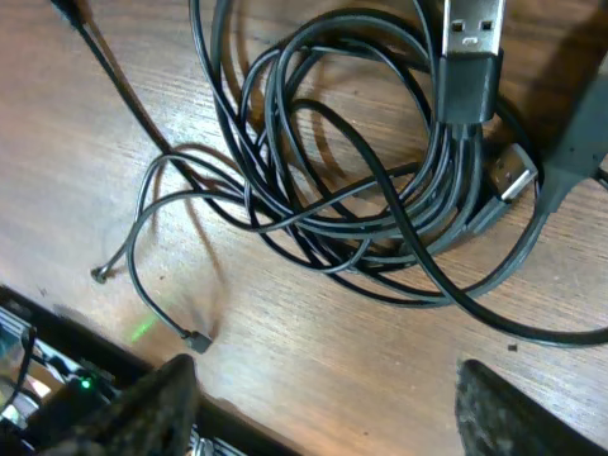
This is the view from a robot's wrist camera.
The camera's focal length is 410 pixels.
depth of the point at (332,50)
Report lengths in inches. 5.3 inches.
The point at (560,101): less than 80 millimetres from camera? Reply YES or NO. NO.
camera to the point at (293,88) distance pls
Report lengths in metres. 0.152 metres.
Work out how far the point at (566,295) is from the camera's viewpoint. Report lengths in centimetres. 14.2 centimetres.
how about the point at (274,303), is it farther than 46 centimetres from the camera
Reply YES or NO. NO.
